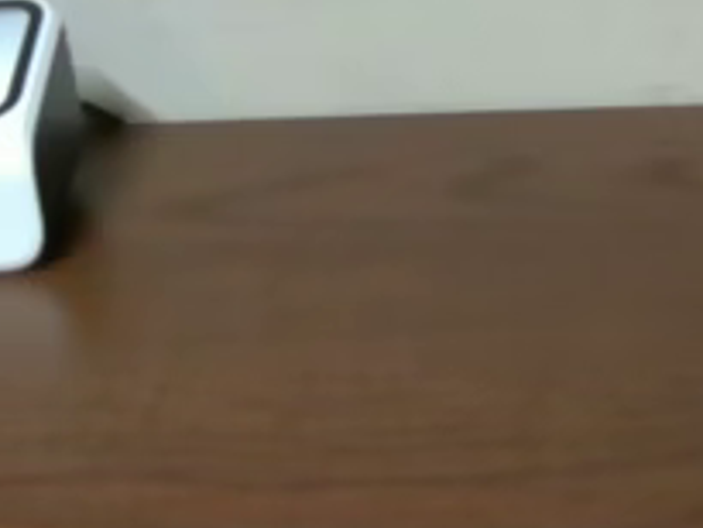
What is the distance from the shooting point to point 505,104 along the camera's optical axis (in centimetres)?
60.1

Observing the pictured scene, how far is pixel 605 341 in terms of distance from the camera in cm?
41.5

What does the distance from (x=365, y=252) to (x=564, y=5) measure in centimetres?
18.5

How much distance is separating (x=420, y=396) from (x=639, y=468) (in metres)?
0.083

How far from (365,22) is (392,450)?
0.285 metres

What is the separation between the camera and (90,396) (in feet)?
1.346

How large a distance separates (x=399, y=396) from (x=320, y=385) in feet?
0.097

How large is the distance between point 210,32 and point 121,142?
0.076 metres

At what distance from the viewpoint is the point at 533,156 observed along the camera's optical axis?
1.825 ft

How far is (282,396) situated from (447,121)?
24.7 centimetres

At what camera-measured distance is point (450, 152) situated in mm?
567

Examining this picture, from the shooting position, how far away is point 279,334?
0.434 metres

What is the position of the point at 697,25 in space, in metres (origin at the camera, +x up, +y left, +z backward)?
(0.123, -0.180, -0.571)

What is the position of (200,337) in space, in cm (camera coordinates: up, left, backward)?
(-2.9, 5.8, -43.6)

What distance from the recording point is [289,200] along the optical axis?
1.751 feet

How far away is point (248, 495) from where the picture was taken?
356mm

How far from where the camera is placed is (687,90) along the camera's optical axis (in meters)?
0.589

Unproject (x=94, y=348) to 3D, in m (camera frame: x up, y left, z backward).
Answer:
(-0.033, 0.099, -0.437)
